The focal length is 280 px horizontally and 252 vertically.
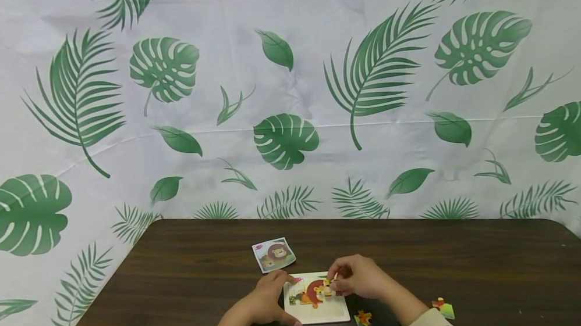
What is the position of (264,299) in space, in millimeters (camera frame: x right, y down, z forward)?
(-40, 232, 410)

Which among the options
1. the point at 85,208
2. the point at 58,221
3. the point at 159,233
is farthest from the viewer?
the point at 159,233

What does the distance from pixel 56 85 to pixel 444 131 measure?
74.4 cm

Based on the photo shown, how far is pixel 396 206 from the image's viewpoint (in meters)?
0.699

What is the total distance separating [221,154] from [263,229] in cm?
22.9

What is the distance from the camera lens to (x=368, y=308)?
0.477m

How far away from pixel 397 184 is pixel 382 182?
37mm

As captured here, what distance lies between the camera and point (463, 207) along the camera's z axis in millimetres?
695

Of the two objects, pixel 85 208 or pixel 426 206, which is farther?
pixel 426 206

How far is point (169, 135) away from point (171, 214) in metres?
0.248

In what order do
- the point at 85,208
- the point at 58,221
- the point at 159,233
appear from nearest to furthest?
the point at 58,221 < the point at 85,208 < the point at 159,233

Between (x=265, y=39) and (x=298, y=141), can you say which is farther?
(x=298, y=141)

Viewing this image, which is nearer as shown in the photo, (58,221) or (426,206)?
(58,221)

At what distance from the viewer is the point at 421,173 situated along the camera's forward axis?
0.660 meters

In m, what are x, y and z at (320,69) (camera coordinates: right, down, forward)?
(0.058, -0.203, 0.564)

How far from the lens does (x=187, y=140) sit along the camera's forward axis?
62.5 cm

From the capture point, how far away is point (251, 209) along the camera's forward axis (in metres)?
0.715

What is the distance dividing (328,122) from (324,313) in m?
0.414

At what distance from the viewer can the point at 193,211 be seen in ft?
2.378

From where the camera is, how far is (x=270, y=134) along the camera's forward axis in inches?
24.79

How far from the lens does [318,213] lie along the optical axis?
2.339 ft

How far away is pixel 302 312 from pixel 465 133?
528 mm

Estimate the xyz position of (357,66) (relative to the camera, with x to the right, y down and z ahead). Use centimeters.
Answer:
(12.9, -20.8, 56.2)
